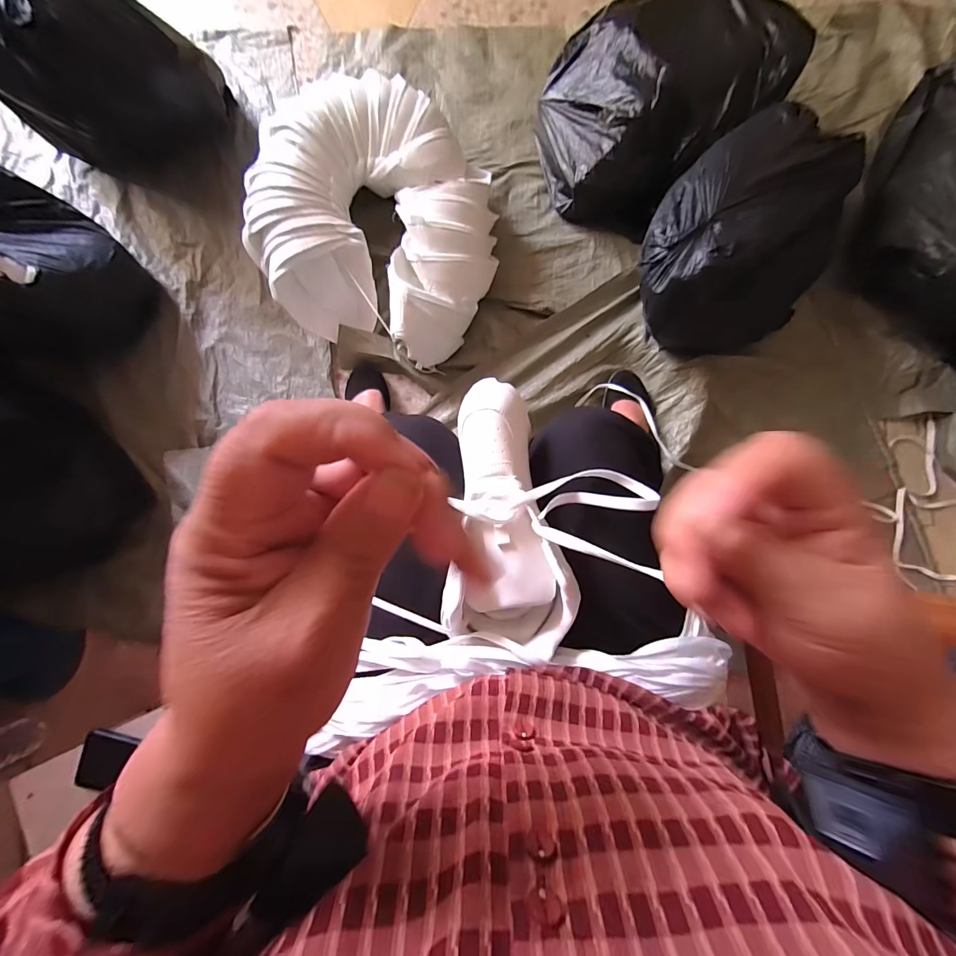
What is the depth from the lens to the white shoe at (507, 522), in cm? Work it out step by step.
Edge pixels: (516, 390), (494, 641)
Real span parallel to the image plane ≈ 21.6 cm
Span in the image = √((516 - 494)² + (641 - 390)²) = 252 px
Focal length ≈ 410 px
Depth = focal length × real span / span in the image = 410 × 21.6 / 252 = 35.1 cm
